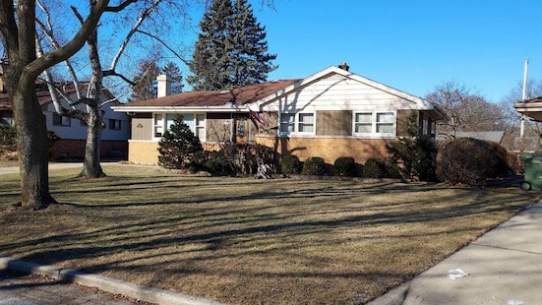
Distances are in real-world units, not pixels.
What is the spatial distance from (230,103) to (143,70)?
13.7ft

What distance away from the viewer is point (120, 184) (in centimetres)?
1375

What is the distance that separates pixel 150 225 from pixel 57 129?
23670 mm

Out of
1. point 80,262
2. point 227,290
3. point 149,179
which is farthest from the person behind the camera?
point 149,179

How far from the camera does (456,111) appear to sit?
40147mm

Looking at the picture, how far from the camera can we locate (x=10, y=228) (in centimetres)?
763

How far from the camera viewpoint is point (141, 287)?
189 inches

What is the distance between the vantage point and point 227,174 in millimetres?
17779

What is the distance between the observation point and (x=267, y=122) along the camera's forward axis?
18.9 metres

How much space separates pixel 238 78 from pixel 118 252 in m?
41.0

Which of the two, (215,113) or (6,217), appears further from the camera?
(215,113)

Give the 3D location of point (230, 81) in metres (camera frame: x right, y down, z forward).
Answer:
(-4.28, -7.61, 46.25)

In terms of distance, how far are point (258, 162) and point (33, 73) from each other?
32.6 feet

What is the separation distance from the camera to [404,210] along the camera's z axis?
361 inches

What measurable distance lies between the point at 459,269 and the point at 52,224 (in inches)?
264

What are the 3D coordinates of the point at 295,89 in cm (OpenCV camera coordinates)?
(105, -270, 1831)

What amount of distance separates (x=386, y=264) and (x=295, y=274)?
1203 millimetres

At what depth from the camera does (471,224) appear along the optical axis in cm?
763

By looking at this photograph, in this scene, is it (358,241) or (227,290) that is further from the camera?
(358,241)

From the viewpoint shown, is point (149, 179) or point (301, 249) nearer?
point (301, 249)

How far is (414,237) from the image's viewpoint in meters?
6.67

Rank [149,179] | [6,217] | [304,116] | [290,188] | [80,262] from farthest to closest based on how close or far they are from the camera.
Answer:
[304,116] → [149,179] → [290,188] → [6,217] → [80,262]

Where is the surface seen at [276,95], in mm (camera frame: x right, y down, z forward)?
(257, -2417, 18457)
